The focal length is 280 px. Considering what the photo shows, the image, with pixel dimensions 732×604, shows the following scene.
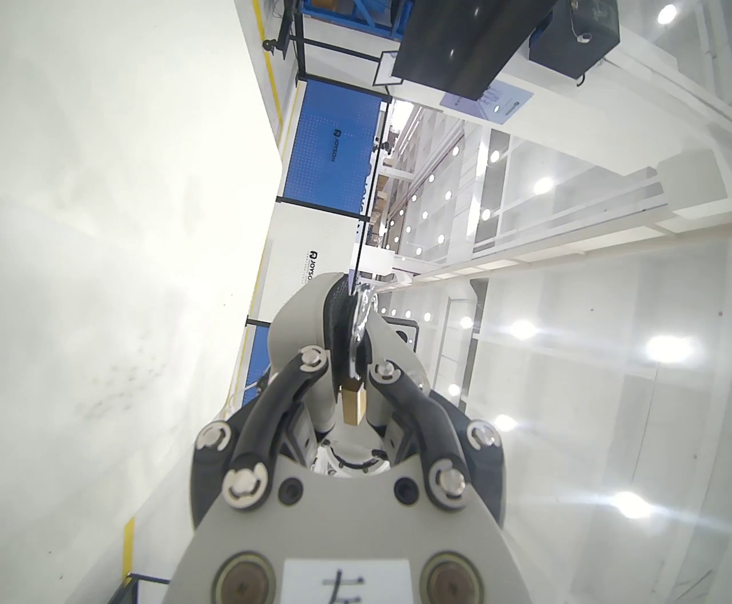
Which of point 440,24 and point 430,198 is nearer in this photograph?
point 440,24

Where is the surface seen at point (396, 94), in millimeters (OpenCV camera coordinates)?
(473, -2425, 3092)

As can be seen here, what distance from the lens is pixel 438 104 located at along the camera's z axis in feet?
10.337

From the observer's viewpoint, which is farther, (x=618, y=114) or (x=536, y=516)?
(x=536, y=516)

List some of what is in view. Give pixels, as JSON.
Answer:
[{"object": "lock", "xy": [355, 405]}]

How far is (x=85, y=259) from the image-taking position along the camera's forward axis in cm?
17.0

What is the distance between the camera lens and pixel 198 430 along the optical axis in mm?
485

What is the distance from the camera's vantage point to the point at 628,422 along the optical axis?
522.0 cm

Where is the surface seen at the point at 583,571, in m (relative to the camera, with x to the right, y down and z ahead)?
(5.050, 5.942, 5.289)

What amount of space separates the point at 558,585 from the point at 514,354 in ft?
18.602

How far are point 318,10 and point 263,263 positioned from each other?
2.464 metres

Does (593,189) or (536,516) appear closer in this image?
(593,189)

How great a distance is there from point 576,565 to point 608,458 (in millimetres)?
2612

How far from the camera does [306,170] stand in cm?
314.0

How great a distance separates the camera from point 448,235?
391.10 inches

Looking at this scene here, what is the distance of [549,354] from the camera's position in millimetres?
7223

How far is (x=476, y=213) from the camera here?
8918 millimetres

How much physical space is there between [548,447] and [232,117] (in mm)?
9136
